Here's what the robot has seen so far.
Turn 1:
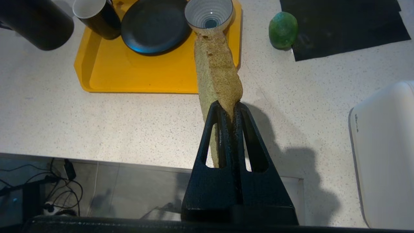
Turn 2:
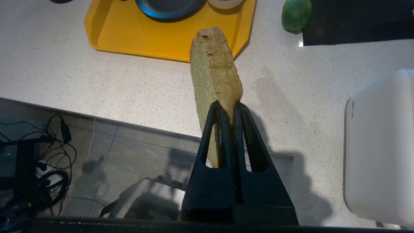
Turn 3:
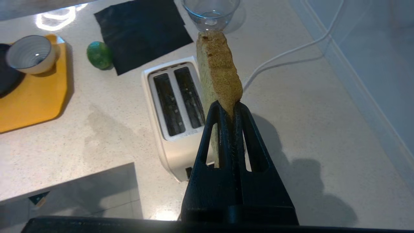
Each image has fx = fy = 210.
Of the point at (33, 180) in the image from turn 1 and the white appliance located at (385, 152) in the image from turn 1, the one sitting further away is the point at (33, 180) in the image from turn 1.
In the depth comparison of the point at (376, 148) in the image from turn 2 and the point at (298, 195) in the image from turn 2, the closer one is the point at (376, 148) in the image from turn 2.
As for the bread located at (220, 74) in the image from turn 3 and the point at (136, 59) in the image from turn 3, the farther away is the point at (136, 59) in the image from turn 3.
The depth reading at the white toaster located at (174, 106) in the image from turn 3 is 38.1 centimeters.
